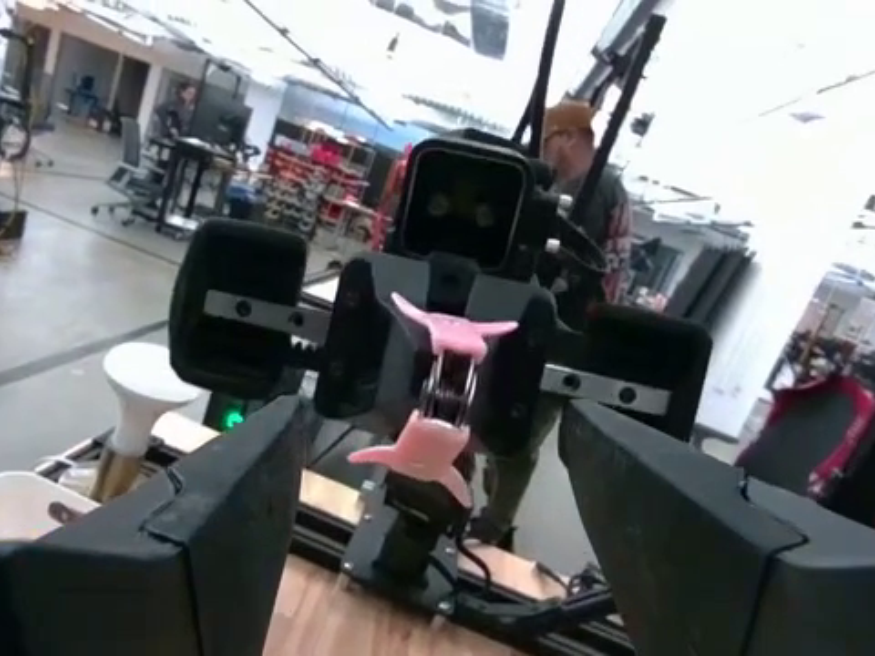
Would you say the remover seen at <429, 390> is less than 1.9 inches from the gripper's fingertips? (yes/no)
Yes.
